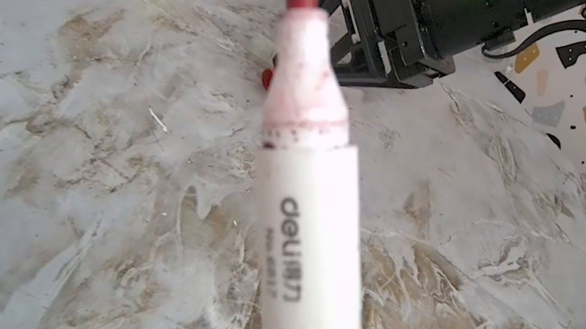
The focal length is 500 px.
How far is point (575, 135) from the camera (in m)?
0.670
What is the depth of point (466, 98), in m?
0.557
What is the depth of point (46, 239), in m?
0.227
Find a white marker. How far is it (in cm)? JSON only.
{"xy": [306, 164], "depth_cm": 6.3}
